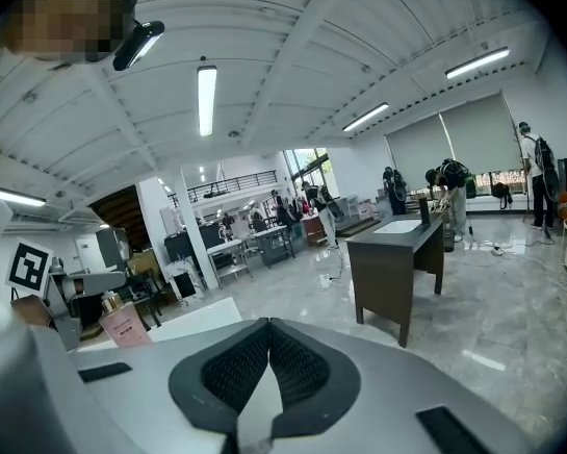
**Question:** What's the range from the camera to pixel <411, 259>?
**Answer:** Roughly 0.68 m.

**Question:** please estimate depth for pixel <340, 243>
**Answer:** 3.69 m from the camera.

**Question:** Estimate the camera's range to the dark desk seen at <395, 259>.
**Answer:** Around 0.77 m.

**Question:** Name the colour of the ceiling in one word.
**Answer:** White

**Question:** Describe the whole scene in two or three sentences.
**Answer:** A wide-angle view shows a bright, spacious room with a glossy tiled floor, a white ceiling and long strip lights. Several people, some wearing backpacks, are standing or bending around the room, and a dark desk stands on the floor to the right of centre. Black gripper fingers are visible at the bottom, and more tables and equipment fill the left side and background.

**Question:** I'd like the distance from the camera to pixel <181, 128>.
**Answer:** Roughly 2.10 m from the viewpoint.

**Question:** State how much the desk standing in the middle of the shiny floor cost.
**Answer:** The photo can't show what the desk cost, so I can't tell.

